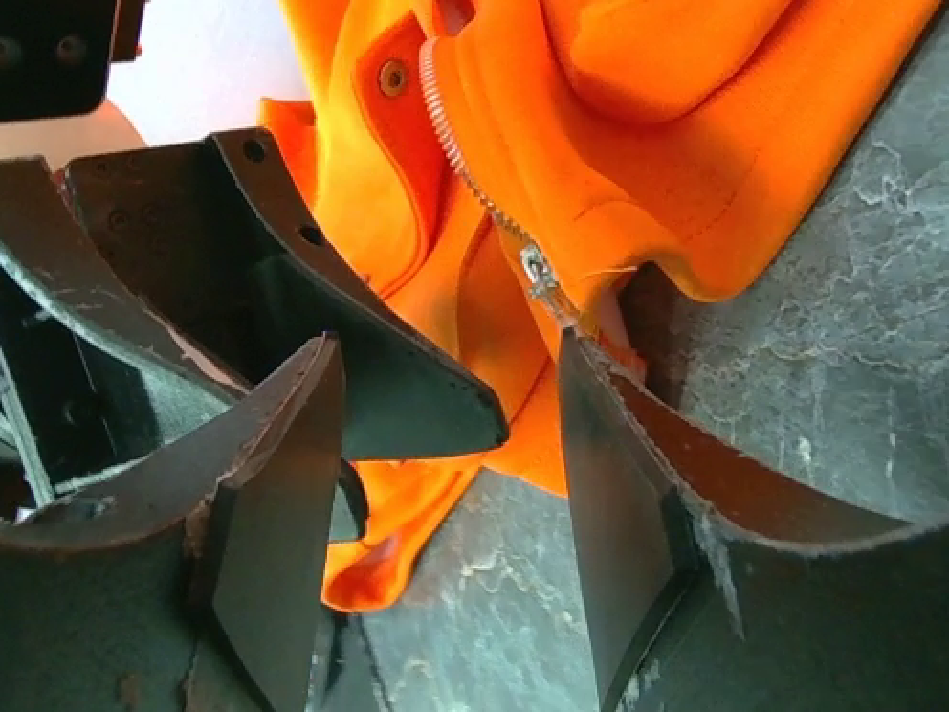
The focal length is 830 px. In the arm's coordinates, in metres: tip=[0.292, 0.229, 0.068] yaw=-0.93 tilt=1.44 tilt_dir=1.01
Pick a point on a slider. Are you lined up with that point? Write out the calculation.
Slider: pixel (538, 267)
Going straight down, the gripper lands at: (748, 371)
Error right in the image ≈ -0.012 m
Error up in the image ≈ 0.022 m
Image right, in the arm's axes = (cos(yaw), sin(yaw)) = (cos(-0.93), sin(-0.93)) = (0.598, -0.802)
Image up, in the arm's axes = (-sin(yaw), cos(yaw)) = (0.802, 0.598)
Move = error right * image right + error up * image up = -0.012 * (0.598, -0.802) + 0.022 * (0.802, 0.598) = (0.010, 0.023) m
New position = tip + move = (0.292, 0.229) + (0.010, 0.023) = (0.302, 0.252) m
Length of the move = sqrt(0.010^2 + 0.023^2) = 0.025 m
Lined up (within 0.02 m)? 0.025 >= 0.02, so no
